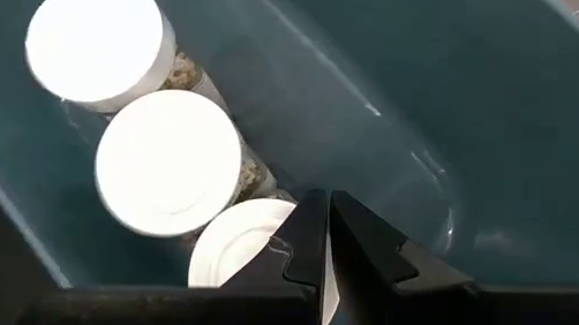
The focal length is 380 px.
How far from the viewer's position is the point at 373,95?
218mm

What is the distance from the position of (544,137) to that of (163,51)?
0.463ft

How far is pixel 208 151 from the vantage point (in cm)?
11.4

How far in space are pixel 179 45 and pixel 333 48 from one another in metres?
0.095

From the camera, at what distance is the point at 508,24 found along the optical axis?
0.395 feet

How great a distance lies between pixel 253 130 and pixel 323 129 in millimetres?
42

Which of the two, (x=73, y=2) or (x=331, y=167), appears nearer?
(x=73, y=2)

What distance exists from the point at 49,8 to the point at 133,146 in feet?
0.187

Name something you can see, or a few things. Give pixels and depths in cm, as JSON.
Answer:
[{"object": "white-lidded spice jars", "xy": [170, 160], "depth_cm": 11.4}]

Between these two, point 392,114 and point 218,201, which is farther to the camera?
point 392,114

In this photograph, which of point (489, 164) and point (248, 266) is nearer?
point (248, 266)

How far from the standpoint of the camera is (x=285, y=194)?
0.212 m

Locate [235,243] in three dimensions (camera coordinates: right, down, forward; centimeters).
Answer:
(-1.5, 2.3, 11.0)

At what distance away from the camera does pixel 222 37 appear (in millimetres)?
230

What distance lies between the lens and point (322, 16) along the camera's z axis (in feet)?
0.689

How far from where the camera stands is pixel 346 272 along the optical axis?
85 millimetres

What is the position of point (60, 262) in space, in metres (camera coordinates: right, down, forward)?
(-0.089, 0.039, 0.148)

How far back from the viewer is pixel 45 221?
0.157 meters
